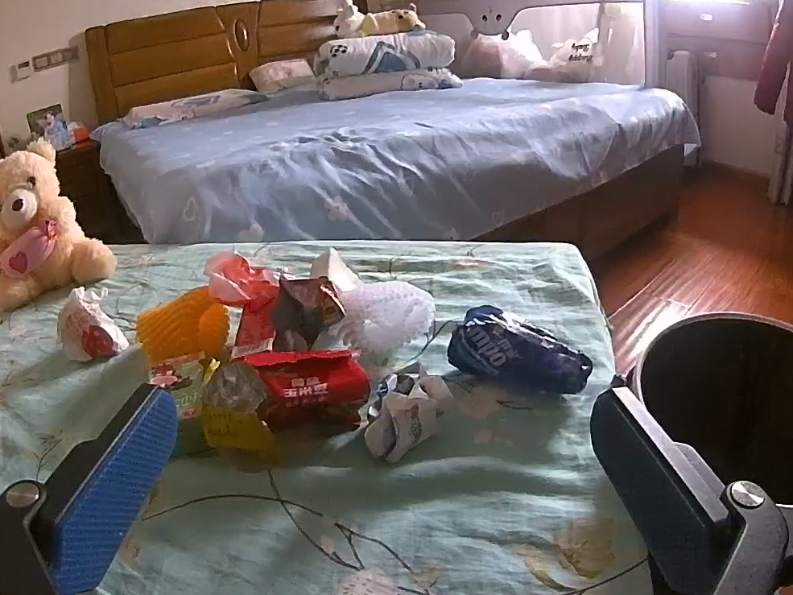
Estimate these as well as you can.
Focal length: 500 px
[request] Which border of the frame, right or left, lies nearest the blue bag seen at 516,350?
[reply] right
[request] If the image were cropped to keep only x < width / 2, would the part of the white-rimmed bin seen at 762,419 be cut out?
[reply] yes
